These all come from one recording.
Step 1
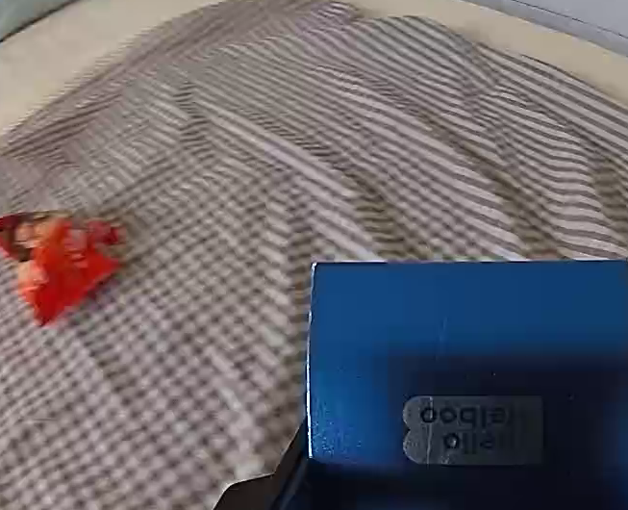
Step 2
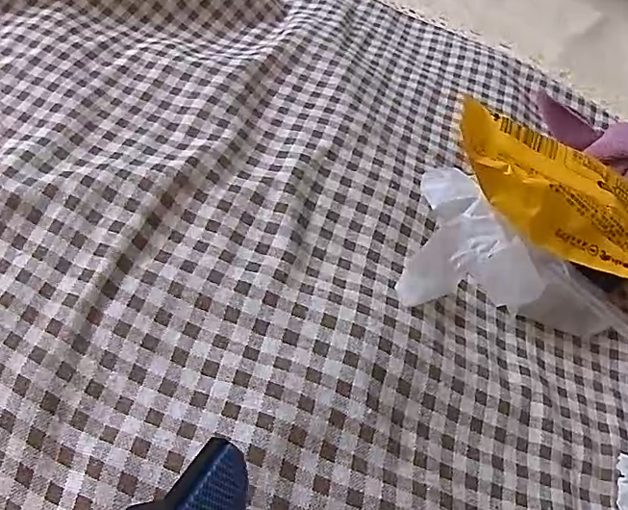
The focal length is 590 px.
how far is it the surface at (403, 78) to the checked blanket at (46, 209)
28.0 cm
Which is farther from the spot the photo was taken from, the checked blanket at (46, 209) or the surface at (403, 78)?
the surface at (403, 78)
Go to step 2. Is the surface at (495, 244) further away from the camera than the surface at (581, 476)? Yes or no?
yes
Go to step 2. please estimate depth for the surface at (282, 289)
25.5 cm
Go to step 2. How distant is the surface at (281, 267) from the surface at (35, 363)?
11.5 cm
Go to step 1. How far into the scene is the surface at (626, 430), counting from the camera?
9.0 cm
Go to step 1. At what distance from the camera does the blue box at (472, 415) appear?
9.7 cm
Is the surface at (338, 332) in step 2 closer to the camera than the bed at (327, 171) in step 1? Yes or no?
yes
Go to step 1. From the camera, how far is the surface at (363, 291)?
10.9 cm
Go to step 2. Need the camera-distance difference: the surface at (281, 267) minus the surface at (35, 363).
5.7 cm
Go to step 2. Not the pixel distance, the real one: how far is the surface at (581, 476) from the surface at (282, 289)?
16.3 cm
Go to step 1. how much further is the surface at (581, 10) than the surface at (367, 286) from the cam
101.4 cm
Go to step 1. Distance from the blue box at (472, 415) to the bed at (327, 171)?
43.8 cm
